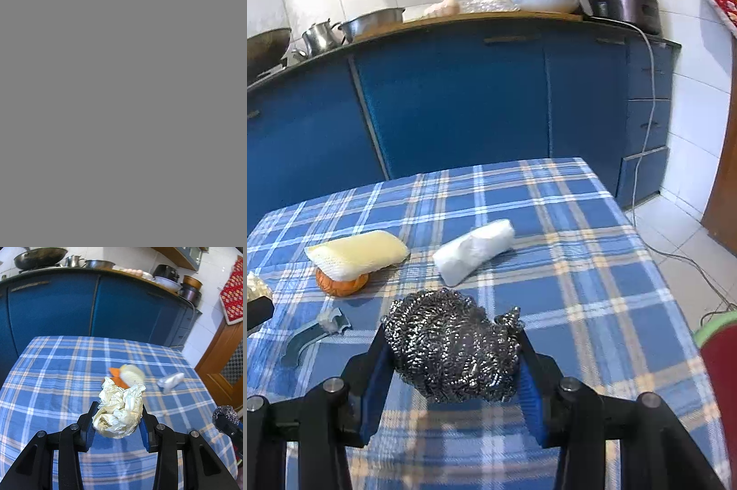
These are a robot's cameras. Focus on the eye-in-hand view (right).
<question>Give me the width of the white wad at (473, 244), please. Tell me briefly.</question>
<answer>Looks like 1.2 in.</answer>
<question>How long is the white wad at (473, 244) at its longest point? Answer in a sentence.</question>
<answer>I'd guess 2.8 in.</answer>
<question>Of the steel wool scourer at (452, 345) and the yellow sponge at (359, 251), which lies nearer to the camera? Answer in a sentence.</question>
<answer>It looks like the steel wool scourer is nearer.</answer>
